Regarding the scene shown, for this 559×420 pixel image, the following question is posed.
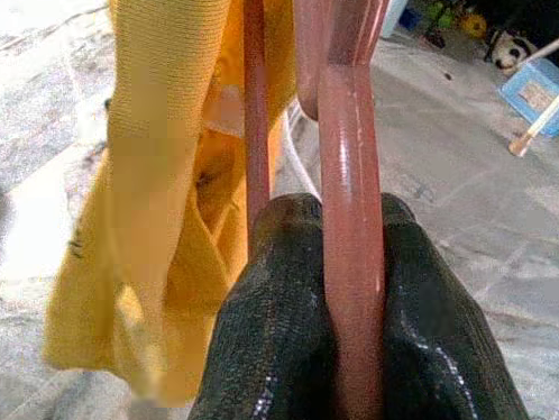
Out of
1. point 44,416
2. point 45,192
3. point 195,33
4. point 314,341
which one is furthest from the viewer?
point 45,192

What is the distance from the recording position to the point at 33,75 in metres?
1.126

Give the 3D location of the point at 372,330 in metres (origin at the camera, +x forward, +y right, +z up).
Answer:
(0.060, 0.012, -0.016)

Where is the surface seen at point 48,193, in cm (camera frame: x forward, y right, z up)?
(95.0, -46.4, 3.4)

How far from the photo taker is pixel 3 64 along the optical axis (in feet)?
3.673

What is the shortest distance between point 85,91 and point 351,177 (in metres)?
1.221

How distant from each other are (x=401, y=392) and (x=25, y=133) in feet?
3.706

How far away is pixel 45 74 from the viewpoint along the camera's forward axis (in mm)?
1139

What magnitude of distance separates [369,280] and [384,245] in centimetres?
1.1

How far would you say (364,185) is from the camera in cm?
6.4

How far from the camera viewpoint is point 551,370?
1073 mm

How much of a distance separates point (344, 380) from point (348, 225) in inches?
0.81

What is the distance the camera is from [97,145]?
105.7 centimetres

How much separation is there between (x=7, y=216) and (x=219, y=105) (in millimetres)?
894

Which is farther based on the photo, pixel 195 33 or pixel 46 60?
pixel 46 60

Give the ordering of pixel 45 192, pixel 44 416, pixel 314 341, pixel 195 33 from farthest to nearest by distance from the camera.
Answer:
pixel 45 192 > pixel 44 416 > pixel 195 33 > pixel 314 341

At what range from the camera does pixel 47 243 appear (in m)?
0.889

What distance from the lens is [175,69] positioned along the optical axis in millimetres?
132

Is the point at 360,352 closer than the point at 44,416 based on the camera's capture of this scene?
Yes

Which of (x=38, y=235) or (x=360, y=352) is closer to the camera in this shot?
(x=360, y=352)

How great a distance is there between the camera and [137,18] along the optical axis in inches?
4.91

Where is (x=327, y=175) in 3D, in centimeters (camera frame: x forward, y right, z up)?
(6.7, 0.7, 0.5)

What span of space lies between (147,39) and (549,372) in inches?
49.10
